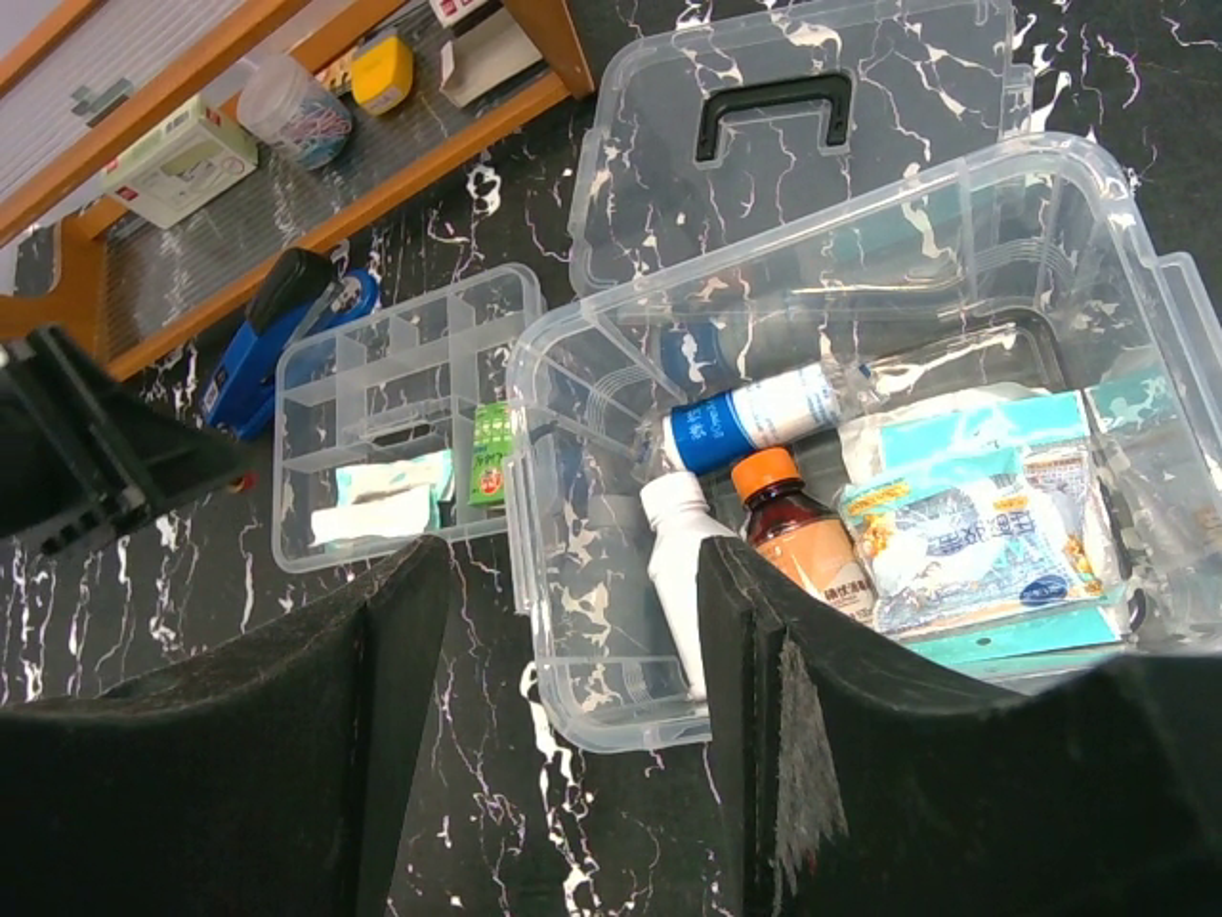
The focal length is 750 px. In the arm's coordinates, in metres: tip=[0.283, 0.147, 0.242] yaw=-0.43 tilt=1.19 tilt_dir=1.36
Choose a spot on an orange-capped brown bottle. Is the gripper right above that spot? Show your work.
Orange-capped brown bottle: pixel (795, 530)
Where the gripper would land: (823, 611)
Error right in the image: about 0.000 m
Error up in the image: about 0.031 m
Image right, in the arm's axes = (cos(yaw), sin(yaw)) = (cos(-0.43), sin(-0.43)) = (0.909, -0.417)
Image up, in the arm's axes = (-sin(yaw), cos(yaw)) = (0.417, 0.909)
Move = error right * image right + error up * image up = 0.000 * (0.909, -0.417) + 0.031 * (0.417, 0.909) = (0.013, 0.028) m
New position = tip + move = (0.283, 0.147) + (0.013, 0.028) = (0.296, 0.175) m
Length of the move = sqrt(0.013^2 + 0.028^2) = 0.031 m
Lined up (within 0.02 m)? 0.031 >= 0.02, so no
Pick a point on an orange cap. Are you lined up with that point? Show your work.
Orange cap: pixel (770, 467)
Where the gripper would land: (823, 611)
Error right in the image: about -0.010 m
Error up in the image: about 0.061 m
Image right, in the arm's axes = (cos(yaw), sin(yaw)) = (cos(-0.43), sin(-0.43)) = (0.909, -0.417)
Image up, in the arm's axes = (-sin(yaw), cos(yaw)) = (0.417, 0.909)
Move = error right * image right + error up * image up = -0.010 * (0.909, -0.417) + 0.061 * (0.417, 0.909) = (0.016, 0.060) m
New position = tip + move = (0.283, 0.147) + (0.016, 0.060) = (0.299, 0.207) m
Length of the move = sqrt(0.016^2 + 0.060^2) = 0.062 m
Lined up (within 0.02 m)? 0.062 >= 0.02, so no
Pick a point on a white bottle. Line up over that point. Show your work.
White bottle: pixel (676, 511)
Where the gripper would land: (823, 611)
Error right in the image: about -0.055 m
Error up in the image: about 0.045 m
Image right, in the arm's axes = (cos(yaw), sin(yaw)) = (cos(-0.43), sin(-0.43)) = (0.909, -0.417)
Image up, in the arm's axes = (-sin(yaw), cos(yaw)) = (0.417, 0.909)
Move = error right * image right + error up * image up = -0.055 * (0.909, -0.417) + 0.045 * (0.417, 0.909) = (-0.031, 0.064) m
New position = tip + move = (0.283, 0.147) + (-0.031, 0.064) = (0.252, 0.211) m
Length of the move = sqrt((-0.031)^2 + 0.064^2) = 0.071 m
Lined up already (within 0.02 m)? 0.071 >= 0.02, so no
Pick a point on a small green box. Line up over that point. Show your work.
Small green box: pixel (493, 440)
Where the gripper would land: (823, 611)
Error right in the image: about -0.166 m
Error up in the image: about 0.098 m
Image right, in the arm's axes = (cos(yaw), sin(yaw)) = (cos(-0.43), sin(-0.43)) = (0.909, -0.417)
Image up, in the arm's axes = (-sin(yaw), cos(yaw)) = (0.417, 0.909)
Move = error right * image right + error up * image up = -0.166 * (0.909, -0.417) + 0.098 * (0.417, 0.909) = (-0.110, 0.158) m
New position = tip + move = (0.283, 0.147) + (-0.110, 0.158) = (0.173, 0.305) m
Length of the move = sqrt((-0.110)^2 + 0.158^2) = 0.193 m
Lined up already (within 0.02 m)? 0.193 >= 0.02, so no
